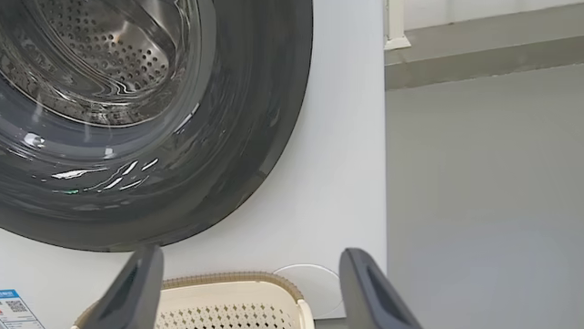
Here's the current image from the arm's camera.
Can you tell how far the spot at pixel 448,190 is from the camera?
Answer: That's 82.4cm.
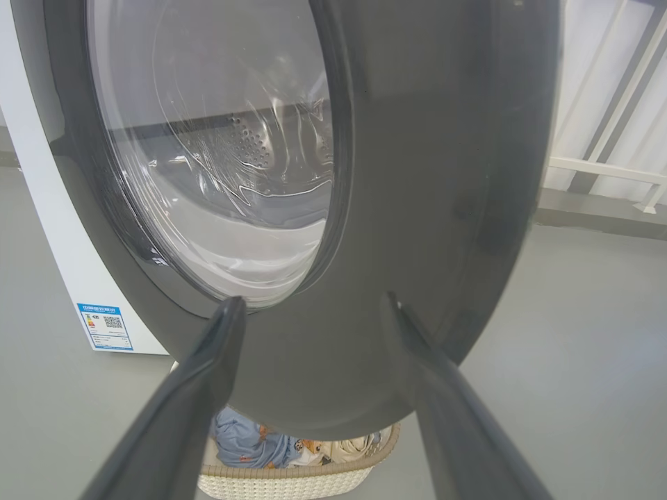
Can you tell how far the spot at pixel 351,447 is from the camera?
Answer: That's 45.0cm.
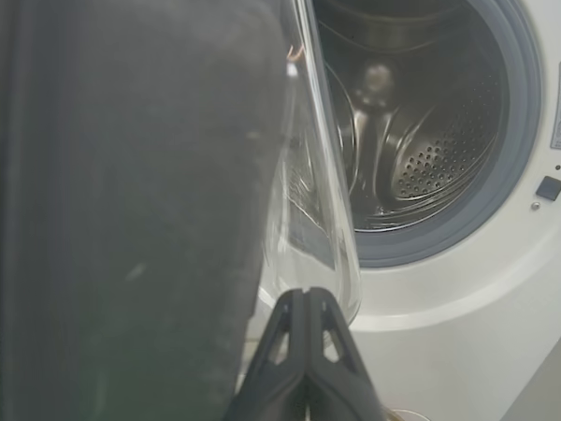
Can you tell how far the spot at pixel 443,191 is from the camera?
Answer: That's 48.8cm.
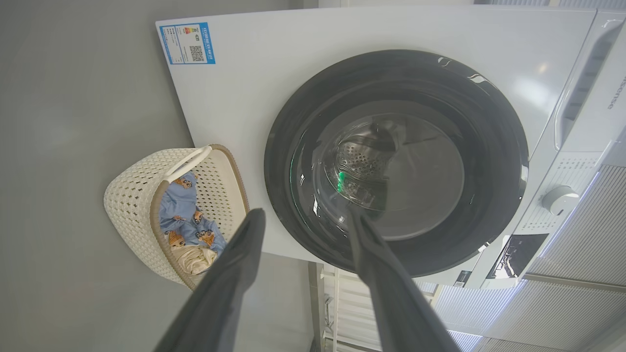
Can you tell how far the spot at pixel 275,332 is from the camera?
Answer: That's 123.7cm.
